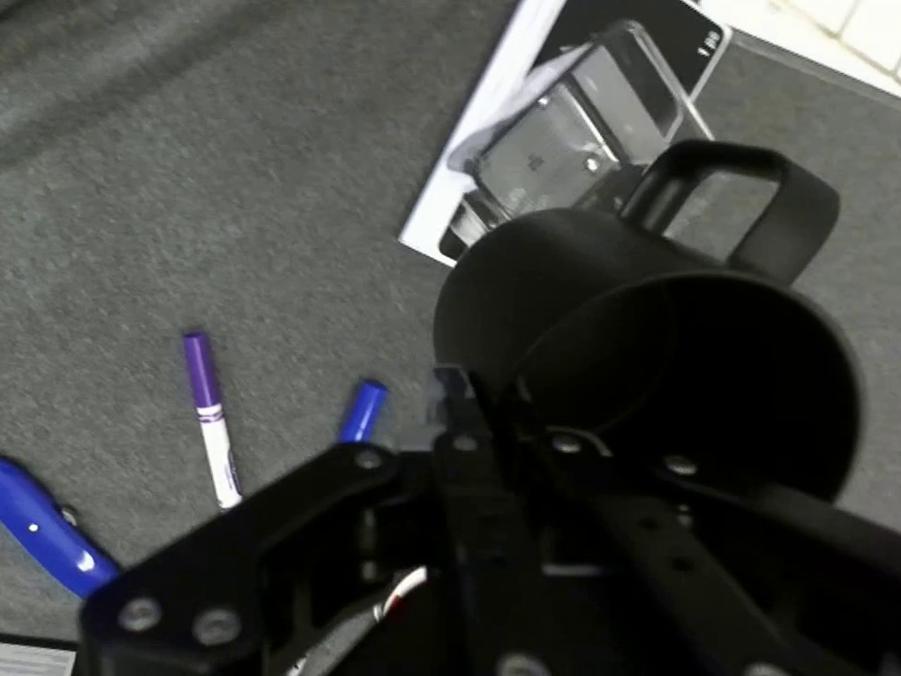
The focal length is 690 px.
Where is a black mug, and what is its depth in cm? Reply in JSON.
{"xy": [667, 350], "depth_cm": 22.0}
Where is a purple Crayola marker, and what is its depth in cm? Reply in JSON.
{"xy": [195, 344], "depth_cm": 40.7}
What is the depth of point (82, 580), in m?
0.436
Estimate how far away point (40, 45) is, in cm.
35.3
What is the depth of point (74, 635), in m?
0.078
